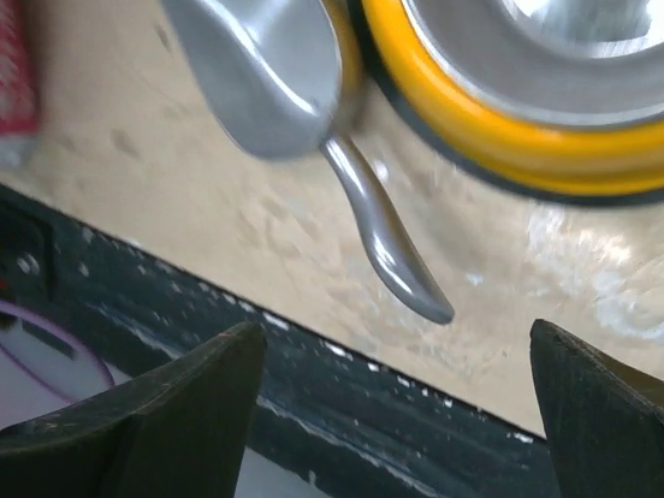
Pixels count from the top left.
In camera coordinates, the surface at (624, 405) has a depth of 8 centimetres.
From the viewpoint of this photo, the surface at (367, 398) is 31 centimetres away.
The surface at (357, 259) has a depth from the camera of 28 centimetres.
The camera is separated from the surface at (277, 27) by 26 centimetres.
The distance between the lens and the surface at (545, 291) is 23 centimetres.
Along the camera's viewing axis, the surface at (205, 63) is 27 centimetres out.
